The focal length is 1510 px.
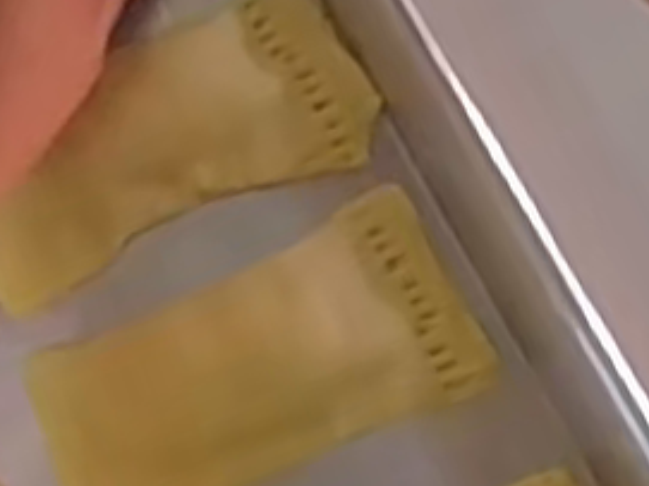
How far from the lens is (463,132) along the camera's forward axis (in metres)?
0.388

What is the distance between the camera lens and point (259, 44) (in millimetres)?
405

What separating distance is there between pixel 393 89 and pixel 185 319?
8.3 centimetres

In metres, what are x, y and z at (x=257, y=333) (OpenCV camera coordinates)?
(-0.017, 0.023, 0.383)

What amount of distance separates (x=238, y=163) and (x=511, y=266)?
7.5cm

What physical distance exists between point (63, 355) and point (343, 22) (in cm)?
11.7

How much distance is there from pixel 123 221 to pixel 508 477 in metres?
0.118

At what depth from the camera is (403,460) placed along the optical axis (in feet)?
1.276

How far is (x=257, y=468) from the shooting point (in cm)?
38.3

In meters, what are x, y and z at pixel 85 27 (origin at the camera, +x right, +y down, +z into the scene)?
(-0.058, -0.052, 0.361)

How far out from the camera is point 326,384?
0.385m

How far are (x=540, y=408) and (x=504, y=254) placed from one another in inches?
1.59

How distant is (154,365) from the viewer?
0.380 metres

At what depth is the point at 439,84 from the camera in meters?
0.388

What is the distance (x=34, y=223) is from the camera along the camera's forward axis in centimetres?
38.6

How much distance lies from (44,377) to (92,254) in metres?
0.034

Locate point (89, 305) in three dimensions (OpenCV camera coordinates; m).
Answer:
(-0.061, 0.016, 0.393)

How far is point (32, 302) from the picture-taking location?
1.280 ft
